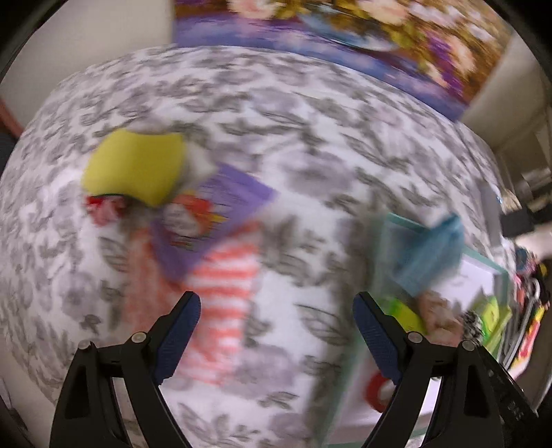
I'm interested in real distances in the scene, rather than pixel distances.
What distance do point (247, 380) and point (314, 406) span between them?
7.0 cm

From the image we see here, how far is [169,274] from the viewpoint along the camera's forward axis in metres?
0.14

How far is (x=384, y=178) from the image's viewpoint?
208 mm

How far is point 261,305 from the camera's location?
16.7 cm

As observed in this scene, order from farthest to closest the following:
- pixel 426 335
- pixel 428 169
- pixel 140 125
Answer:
pixel 428 169
pixel 140 125
pixel 426 335

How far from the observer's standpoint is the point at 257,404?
0.473 feet

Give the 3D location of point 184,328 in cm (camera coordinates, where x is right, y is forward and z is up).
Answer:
(-4.3, 8.7, -4.3)

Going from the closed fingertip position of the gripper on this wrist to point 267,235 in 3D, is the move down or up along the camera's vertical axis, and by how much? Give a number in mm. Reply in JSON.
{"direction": "up", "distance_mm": 36}

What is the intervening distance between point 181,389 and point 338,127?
1.051 ft

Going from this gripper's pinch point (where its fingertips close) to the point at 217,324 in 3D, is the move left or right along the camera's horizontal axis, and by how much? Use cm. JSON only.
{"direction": "left", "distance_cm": 4.3}

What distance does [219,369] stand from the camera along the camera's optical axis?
146 millimetres

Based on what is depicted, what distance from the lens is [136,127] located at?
18.7 cm

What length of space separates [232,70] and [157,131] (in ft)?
0.48

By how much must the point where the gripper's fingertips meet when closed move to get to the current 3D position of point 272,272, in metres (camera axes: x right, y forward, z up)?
(-0.002, 0.044, 0.005)

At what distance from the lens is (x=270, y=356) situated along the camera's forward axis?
15.7 cm

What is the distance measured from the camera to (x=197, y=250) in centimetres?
13.9

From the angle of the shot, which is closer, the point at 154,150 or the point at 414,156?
the point at 154,150

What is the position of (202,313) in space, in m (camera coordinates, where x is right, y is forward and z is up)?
(-0.054, 0.143, -0.057)

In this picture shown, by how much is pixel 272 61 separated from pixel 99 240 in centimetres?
33.8

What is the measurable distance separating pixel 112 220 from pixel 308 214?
0.20 meters

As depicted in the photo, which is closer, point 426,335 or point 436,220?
point 426,335

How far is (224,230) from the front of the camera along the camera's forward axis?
0.15 metres

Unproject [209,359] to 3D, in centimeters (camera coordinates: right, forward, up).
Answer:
(-5.0, 13.6, -9.3)

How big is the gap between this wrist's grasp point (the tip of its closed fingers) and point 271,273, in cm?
4.4

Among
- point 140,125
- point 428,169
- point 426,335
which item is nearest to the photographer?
point 426,335

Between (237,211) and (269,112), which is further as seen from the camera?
(269,112)

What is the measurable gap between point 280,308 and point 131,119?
11.48 inches
